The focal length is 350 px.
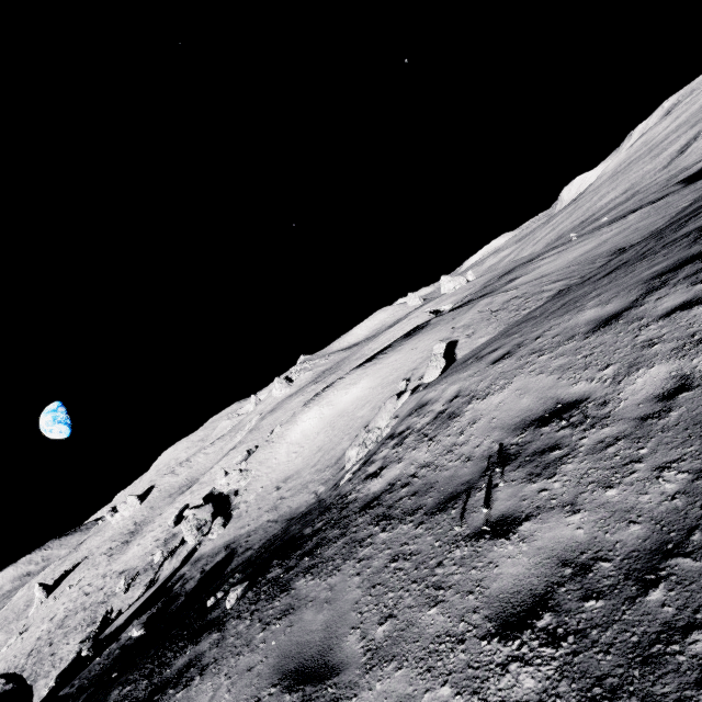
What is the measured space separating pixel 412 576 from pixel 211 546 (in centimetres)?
1389

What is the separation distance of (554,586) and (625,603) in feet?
1.68

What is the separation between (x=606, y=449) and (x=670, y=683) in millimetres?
2236

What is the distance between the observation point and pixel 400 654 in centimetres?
296

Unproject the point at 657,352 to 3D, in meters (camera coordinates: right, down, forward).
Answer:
(3.75, 0.02, 4.29)

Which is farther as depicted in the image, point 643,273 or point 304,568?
point 643,273

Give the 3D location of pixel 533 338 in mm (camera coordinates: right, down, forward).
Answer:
(3906, -270, 7508)

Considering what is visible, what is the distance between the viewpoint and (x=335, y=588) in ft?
15.1

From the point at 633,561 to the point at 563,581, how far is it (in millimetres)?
491

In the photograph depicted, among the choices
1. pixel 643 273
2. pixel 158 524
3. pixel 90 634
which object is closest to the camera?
pixel 643 273

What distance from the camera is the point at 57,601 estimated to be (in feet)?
133

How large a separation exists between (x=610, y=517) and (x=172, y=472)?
231 feet

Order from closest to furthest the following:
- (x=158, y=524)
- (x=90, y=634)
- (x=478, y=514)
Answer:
(x=478, y=514), (x=90, y=634), (x=158, y=524)

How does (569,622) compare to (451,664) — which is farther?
(451,664)

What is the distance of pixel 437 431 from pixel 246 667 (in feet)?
14.9

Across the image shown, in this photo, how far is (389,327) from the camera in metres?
41.3

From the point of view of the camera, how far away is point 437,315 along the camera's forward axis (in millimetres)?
19719

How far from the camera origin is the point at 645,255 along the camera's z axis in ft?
27.4

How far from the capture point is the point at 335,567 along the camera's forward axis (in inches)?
202

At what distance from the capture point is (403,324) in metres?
36.2

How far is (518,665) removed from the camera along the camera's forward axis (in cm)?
227

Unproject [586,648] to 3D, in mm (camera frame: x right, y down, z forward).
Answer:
(1400, 1771, 2088)

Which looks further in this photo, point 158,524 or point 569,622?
point 158,524
